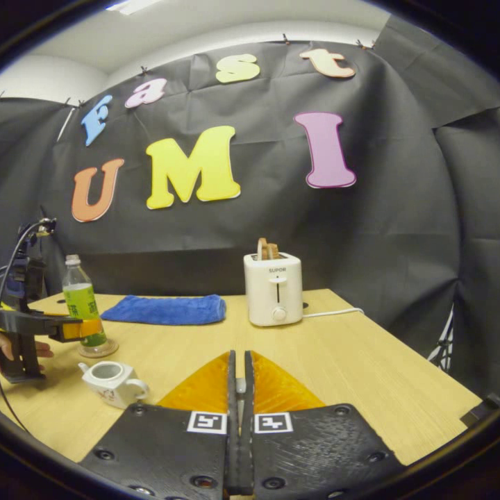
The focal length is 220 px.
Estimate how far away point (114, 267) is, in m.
0.77
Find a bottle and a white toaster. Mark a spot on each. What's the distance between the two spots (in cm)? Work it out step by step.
Bottle: pixel (98, 346), depth ~ 32.2 cm
White toaster: pixel (273, 283), depth ~ 46.1 cm
Offset across the image ~ 36.8 cm
Depth offset = 46.1 - 32.2 = 13.9 cm
Distance = sqrt(offset across the image**2 + depth offset**2) = sqrt(36.8**2 + 13.9**2) = 39.3 cm
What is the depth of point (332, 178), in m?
0.58
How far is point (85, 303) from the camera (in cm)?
31.0
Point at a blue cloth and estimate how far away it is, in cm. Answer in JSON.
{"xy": [196, 310], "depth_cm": 57.2}
